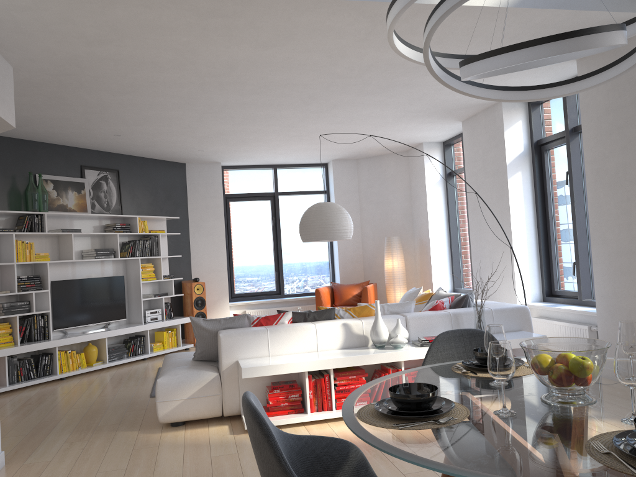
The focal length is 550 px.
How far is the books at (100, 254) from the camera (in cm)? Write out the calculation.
Opposite edges: (81, 254), (115, 252)
Physical span ≈ 45.4 cm
Span in the image = √((115 − 81)² + (254 − 252)²) = 34 px
Distance = focal length × physical span / span in the image = 550 × 45.4 / 34 = 734.4 cm
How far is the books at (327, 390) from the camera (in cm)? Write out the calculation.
Opposite edges: (322, 371), (331, 411)
Physical span ≈ 33.1 cm
Span in the image = √((331 − 322)² + (411 − 371)²) = 41 px
Distance = focal length × physical span / span in the image = 550 × 33.1 / 41 = 444.0 cm
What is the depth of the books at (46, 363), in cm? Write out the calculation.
Opposite edges: (46, 353), (44, 376)
Physical span ≈ 28.7 cm
Span in the image = √((46 − 44)² + (376 − 353)²) = 23 px
Distance = focal length × physical span / span in the image = 550 × 28.7 / 23 = 686.3 cm
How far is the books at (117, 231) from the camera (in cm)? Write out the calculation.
Opposite edges: (105, 231), (130, 232)
Physical span ≈ 36.1 cm
Span in the image = √((130 − 105)² + (232 − 231)²) = 25 px
Distance = focal length × physical span / span in the image = 550 × 36.1 / 25 = 794.2 cm
